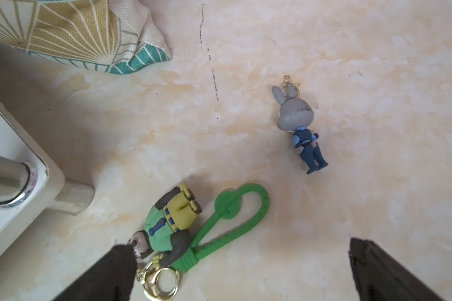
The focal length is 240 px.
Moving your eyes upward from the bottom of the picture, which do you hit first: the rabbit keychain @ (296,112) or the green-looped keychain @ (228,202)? the green-looped keychain
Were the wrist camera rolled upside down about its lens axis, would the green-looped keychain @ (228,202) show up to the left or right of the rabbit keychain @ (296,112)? right
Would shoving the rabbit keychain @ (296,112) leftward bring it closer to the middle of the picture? yes
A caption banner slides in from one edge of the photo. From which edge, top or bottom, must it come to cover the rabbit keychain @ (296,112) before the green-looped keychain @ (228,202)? top
